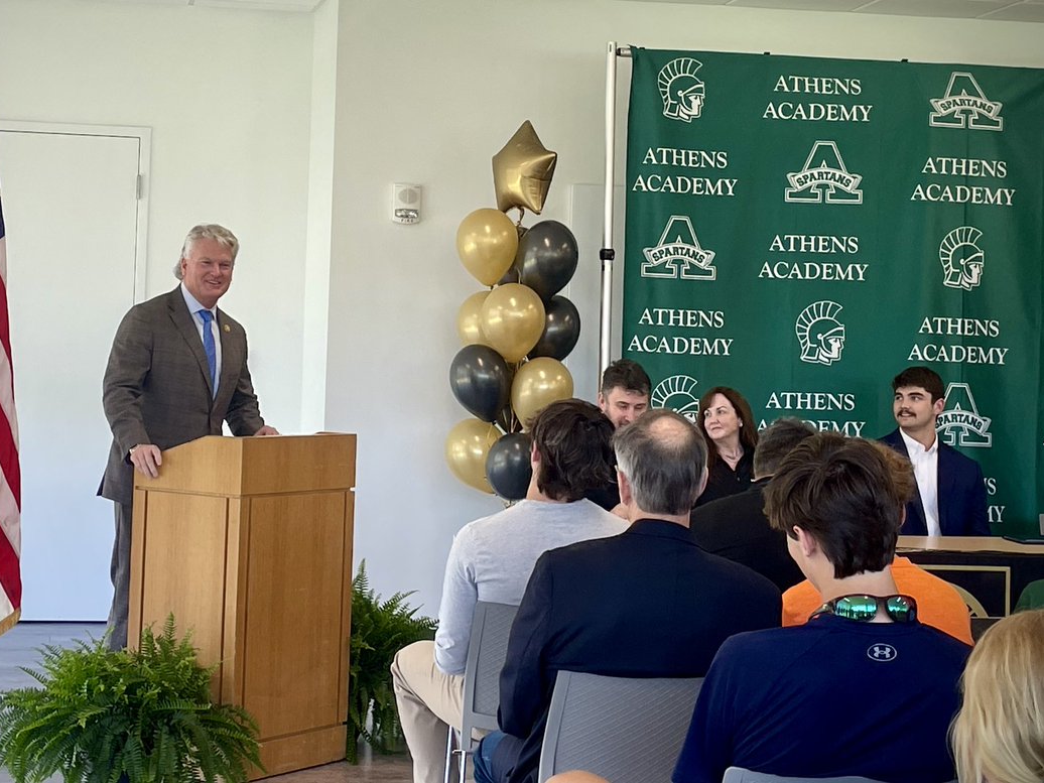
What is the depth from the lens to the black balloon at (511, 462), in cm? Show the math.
Opposite edges: (509, 433), (510, 501)
True span across the line of sight ~ 31.1 cm
Span in pixels = sqrt((510 - 509)**2 + (501 - 433)**2) = 68 px
Focal length ~ 1300 px
Distance = focal length * true span / span in pixels = 1300 * 31.1 / 68 = 594.6 cm
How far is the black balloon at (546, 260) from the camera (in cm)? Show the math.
Opposite edges: (547, 220), (547, 300)
True span across the line of sight ~ 38.0 cm
Span in pixels = 300 - 220 = 80 px
Distance = focal length * true span / span in pixels = 1300 * 38.0 / 80 = 617.5 cm
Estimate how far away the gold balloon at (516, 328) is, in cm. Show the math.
Opposite edges: (514, 283), (514, 364)
True span across the line of sight ~ 37.3 cm
Span in pixels = 364 - 283 = 81 px
Distance = focal length * true span / span in pixels = 1300 * 37.3 / 81 = 598.6 cm
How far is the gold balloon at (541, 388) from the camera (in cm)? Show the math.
Opposite edges: (511, 408), (568, 369)
True span across the line of sight ~ 32.1 cm
Span in pixels = sqrt((568 - 511)**2 + (408 - 369)**2) = 69 px
Distance = focal length * true span / span in pixels = 1300 * 32.1 / 69 = 604.8 cm
